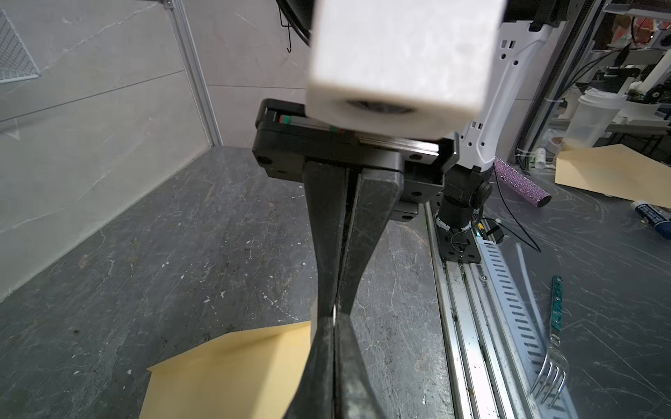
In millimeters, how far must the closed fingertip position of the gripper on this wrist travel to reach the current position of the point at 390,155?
74

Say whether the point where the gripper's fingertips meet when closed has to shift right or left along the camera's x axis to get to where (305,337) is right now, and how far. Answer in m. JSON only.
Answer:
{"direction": "left", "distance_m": 0.042}

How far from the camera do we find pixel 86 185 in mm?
509

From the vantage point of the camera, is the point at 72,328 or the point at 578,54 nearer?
the point at 72,328

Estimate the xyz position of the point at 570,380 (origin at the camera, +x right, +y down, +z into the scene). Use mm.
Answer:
(298, 215, 296)

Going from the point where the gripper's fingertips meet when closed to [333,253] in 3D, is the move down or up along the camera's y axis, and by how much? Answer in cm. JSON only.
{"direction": "up", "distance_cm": 2.8}

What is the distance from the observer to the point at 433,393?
0.944ft

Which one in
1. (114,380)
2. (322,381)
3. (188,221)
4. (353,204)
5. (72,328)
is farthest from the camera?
(188,221)

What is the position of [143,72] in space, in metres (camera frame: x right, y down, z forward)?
(-0.501, -0.307, 0.611)

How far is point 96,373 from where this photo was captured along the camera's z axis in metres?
0.306

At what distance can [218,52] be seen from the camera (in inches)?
28.47

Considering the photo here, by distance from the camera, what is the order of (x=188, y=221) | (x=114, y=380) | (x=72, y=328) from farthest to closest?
(x=188, y=221) > (x=72, y=328) > (x=114, y=380)

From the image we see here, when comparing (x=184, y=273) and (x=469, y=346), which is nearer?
(x=469, y=346)

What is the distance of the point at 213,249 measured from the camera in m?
0.466

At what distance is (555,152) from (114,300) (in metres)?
1.114

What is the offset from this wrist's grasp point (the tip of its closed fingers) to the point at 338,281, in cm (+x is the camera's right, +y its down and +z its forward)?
(0.2, -1.6, 1.1)

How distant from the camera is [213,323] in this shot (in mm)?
355

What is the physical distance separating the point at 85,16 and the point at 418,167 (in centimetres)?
74.7

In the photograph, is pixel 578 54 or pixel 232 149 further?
pixel 232 149

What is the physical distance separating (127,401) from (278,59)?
75.3cm

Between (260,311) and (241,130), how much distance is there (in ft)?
2.180

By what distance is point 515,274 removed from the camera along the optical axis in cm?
41.7

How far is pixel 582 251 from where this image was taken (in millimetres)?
454

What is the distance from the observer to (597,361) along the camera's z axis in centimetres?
31.1

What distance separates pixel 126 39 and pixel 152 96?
4.85 inches

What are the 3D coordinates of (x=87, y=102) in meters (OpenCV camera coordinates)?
(-0.531, -0.191, 0.500)

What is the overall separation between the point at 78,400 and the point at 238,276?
0.217m
